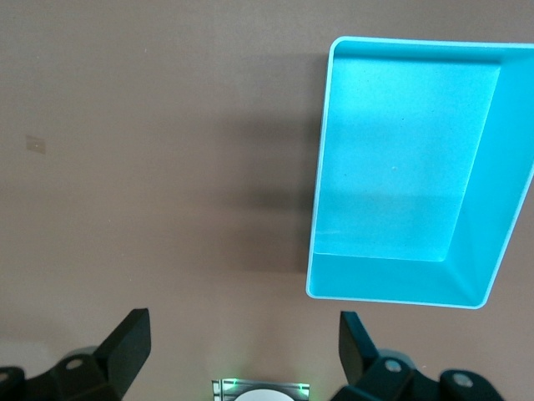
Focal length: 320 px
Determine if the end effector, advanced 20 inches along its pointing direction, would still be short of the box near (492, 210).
no
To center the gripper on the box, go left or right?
right
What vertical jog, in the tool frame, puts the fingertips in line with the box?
0.8 inches up
